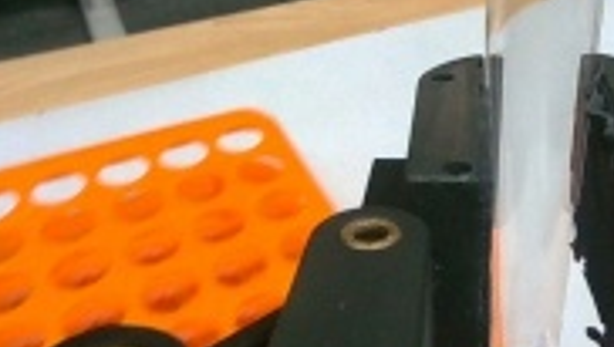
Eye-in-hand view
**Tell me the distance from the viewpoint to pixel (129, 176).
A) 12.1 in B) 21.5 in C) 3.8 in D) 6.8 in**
A

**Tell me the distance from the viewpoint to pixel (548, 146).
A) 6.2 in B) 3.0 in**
B

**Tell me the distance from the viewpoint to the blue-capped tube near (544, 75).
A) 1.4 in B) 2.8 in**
B

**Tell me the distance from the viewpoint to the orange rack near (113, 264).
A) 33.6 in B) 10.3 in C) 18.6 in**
B

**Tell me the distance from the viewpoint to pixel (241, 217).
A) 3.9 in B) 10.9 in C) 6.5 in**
B

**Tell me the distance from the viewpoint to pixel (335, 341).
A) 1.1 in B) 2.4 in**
B

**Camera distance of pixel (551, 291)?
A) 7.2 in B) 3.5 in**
B

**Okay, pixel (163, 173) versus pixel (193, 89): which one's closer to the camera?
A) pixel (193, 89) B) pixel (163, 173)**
B

